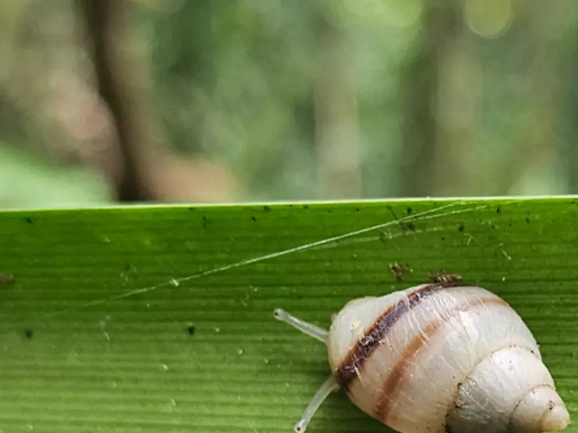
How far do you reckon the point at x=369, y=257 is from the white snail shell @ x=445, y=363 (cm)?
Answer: About 0.9 centimetres
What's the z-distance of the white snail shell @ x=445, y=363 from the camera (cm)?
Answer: About 8.0 centimetres
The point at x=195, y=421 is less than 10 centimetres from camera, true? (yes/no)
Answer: Yes
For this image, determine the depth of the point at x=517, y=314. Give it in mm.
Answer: About 82 millimetres
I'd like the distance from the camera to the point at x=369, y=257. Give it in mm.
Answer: About 82 millimetres
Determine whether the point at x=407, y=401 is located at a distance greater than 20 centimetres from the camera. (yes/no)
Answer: No
